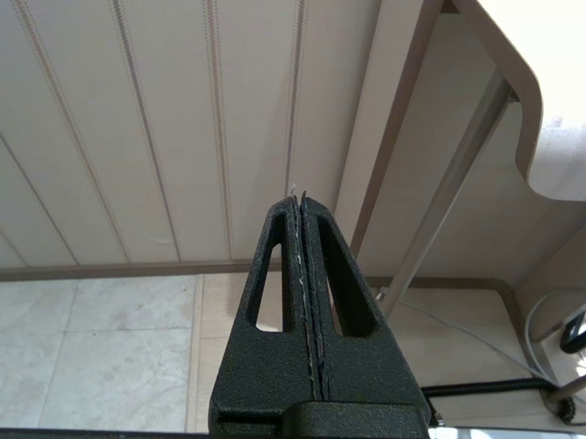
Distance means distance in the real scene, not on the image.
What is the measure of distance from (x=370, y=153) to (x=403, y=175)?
0.15 m

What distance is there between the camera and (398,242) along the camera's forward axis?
88.7 cm

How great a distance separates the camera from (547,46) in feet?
0.89

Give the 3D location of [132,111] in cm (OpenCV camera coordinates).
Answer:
(-27.4, -18.3, 65.6)

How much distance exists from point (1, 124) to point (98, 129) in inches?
6.50

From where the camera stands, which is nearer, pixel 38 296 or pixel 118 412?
pixel 118 412

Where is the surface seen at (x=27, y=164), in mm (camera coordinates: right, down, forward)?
(-508, -106, 720)

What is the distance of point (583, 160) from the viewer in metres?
0.26

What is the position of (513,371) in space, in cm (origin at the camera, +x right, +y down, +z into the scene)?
(48.5, 33.8, 91.2)

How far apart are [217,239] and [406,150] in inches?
18.85

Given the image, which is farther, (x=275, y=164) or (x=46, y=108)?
(x=275, y=164)

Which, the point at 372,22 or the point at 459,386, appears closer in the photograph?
the point at 372,22

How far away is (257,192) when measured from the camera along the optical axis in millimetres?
830

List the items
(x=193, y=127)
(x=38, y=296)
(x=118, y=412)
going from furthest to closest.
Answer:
(x=38, y=296), (x=118, y=412), (x=193, y=127)

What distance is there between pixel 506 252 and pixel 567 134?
2.608 ft

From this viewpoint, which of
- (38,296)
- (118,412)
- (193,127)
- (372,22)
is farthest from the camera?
(38,296)

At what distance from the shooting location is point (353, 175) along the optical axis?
71.5 centimetres

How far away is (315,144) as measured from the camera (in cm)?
74.8

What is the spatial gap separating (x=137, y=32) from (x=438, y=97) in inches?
17.62

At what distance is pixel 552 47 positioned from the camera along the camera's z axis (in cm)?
27.2

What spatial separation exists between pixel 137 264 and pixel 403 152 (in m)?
0.69

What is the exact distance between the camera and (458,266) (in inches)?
39.29

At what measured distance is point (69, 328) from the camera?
2.976 ft
